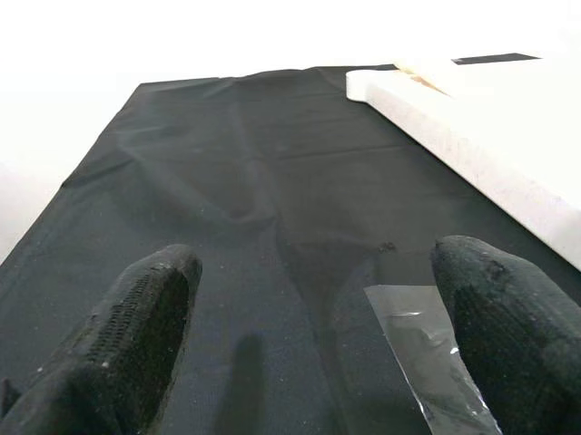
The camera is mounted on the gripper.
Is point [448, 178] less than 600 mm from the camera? Yep
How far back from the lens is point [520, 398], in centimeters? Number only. 6.5
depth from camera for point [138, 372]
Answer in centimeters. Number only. 6.5
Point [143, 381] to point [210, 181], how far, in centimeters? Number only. 27.6
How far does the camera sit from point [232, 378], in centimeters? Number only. 17.4
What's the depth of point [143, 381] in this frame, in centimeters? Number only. 6.8
